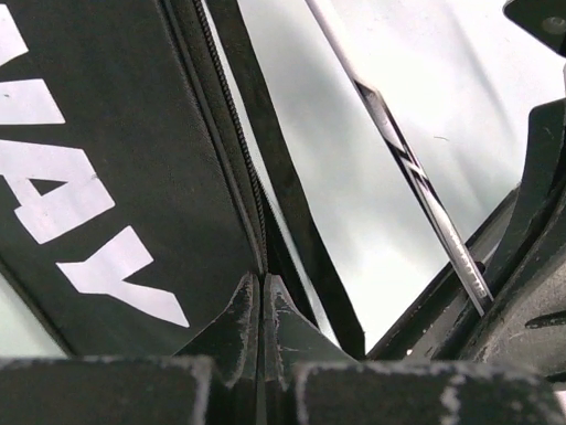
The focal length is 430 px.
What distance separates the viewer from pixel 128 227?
0.22m

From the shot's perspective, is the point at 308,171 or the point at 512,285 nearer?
the point at 512,285

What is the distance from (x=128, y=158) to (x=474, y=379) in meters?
0.21

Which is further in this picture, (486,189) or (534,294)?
(486,189)

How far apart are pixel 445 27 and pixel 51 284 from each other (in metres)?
0.33

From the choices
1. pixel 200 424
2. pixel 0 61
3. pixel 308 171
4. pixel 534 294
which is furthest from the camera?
pixel 308 171

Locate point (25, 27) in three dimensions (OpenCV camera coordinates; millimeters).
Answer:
(-122, -88, 203)

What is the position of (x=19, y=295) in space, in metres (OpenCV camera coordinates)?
(-0.129, 0.040, 0.204)

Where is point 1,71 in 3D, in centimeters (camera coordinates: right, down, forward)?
(-13.3, -6.7, 20.1)

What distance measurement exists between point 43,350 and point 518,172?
1.248 ft

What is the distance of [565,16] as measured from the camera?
179 millimetres

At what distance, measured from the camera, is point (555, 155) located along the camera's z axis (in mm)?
170

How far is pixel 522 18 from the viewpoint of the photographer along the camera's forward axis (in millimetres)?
189

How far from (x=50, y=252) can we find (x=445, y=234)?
18.2cm

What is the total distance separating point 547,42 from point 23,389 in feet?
0.75

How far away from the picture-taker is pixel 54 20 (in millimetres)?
205

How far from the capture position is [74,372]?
0.03m

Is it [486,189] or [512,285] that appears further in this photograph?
[486,189]

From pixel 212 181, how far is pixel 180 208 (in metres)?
0.02

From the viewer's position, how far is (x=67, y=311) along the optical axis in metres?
0.21

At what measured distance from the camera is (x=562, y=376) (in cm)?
15.1

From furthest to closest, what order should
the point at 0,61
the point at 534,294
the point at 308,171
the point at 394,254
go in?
the point at 394,254, the point at 308,171, the point at 0,61, the point at 534,294

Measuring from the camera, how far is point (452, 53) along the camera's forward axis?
34.8cm
